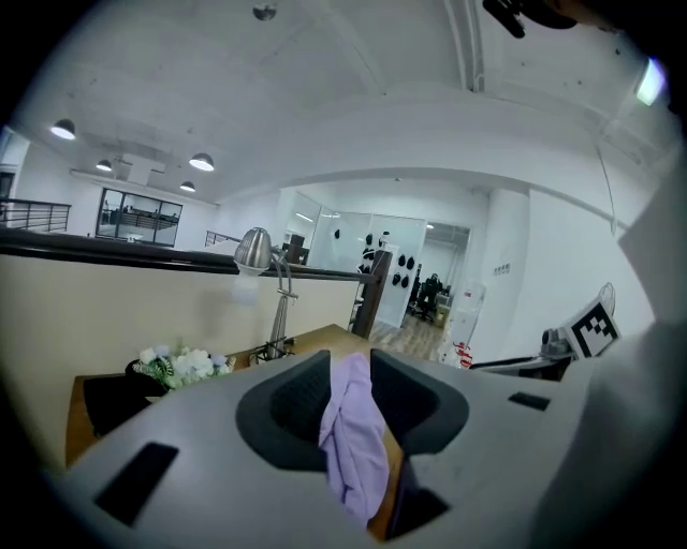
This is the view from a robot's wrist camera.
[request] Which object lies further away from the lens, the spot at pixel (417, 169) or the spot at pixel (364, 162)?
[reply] spot at pixel (364, 162)
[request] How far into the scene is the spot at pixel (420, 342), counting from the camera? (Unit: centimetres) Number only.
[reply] 270
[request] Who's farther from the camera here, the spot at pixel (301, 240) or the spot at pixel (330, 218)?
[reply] spot at pixel (330, 218)
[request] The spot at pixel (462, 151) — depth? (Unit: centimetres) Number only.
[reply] 113
